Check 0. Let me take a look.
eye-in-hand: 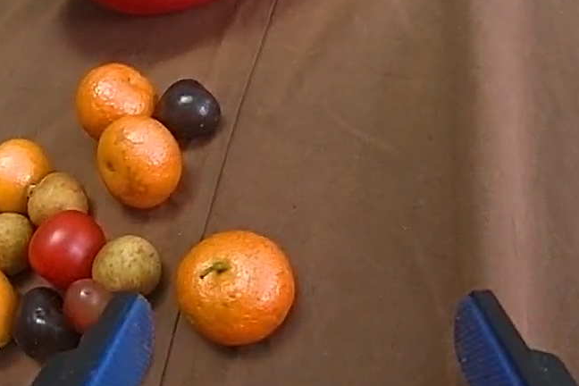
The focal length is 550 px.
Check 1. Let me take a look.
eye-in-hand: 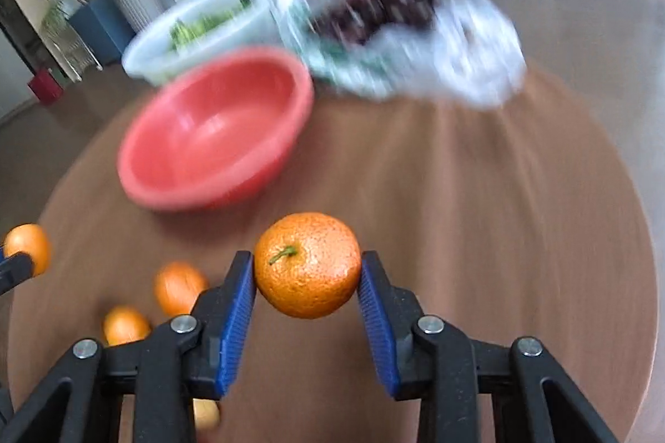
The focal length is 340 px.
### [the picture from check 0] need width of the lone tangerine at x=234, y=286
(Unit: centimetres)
Roughly 4.0 cm.

